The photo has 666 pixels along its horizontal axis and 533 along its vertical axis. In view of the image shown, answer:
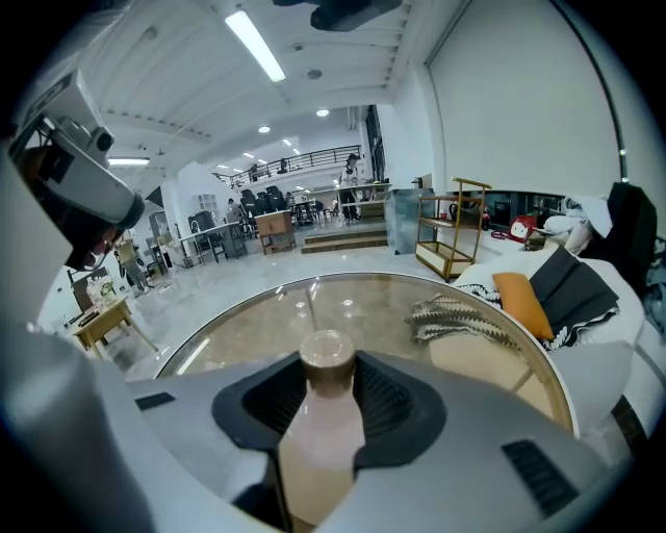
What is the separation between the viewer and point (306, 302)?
405mm

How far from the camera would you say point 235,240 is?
300.1 centimetres

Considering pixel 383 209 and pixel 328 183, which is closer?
pixel 383 209

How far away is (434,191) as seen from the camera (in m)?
1.556

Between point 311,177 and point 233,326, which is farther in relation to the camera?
point 311,177

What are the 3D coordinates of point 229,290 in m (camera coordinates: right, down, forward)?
(-1.145, 0.211, 1.548)

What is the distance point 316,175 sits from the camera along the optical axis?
4.189 m

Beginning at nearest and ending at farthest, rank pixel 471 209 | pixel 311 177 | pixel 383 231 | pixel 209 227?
pixel 471 209 → pixel 383 231 → pixel 209 227 → pixel 311 177

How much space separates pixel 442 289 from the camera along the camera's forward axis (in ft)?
0.985

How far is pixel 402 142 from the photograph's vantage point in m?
2.044

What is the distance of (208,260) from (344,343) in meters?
4.553

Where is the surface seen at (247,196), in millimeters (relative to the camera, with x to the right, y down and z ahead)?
(-1923, -1687, 3061)

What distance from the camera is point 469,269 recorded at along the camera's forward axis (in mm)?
717

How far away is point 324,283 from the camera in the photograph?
0.423 metres

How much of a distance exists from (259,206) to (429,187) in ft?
11.170

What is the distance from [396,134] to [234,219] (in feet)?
12.572

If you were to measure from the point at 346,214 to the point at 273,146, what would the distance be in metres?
3.130
